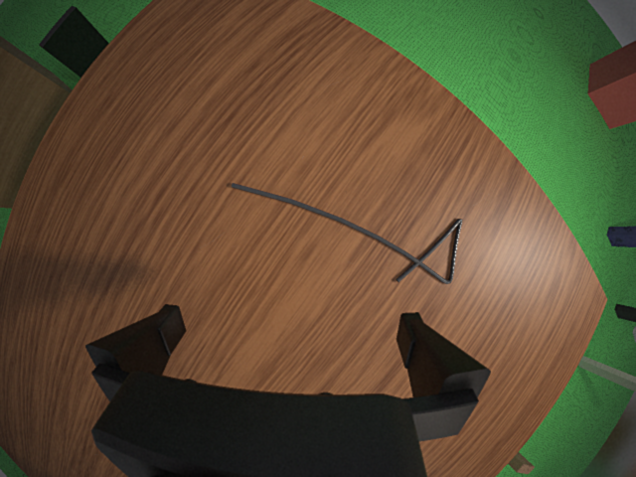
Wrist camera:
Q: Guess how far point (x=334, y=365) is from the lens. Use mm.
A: Its depth is about 224 mm.
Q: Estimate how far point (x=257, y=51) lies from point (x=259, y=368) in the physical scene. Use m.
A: ~0.290 m
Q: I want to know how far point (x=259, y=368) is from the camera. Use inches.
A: 8.6 in.
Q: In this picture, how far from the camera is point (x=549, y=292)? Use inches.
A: It's 9.7 in away.
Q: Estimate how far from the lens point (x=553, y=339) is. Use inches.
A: 9.8 in from the camera.
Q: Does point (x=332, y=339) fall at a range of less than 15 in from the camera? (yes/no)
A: Yes.
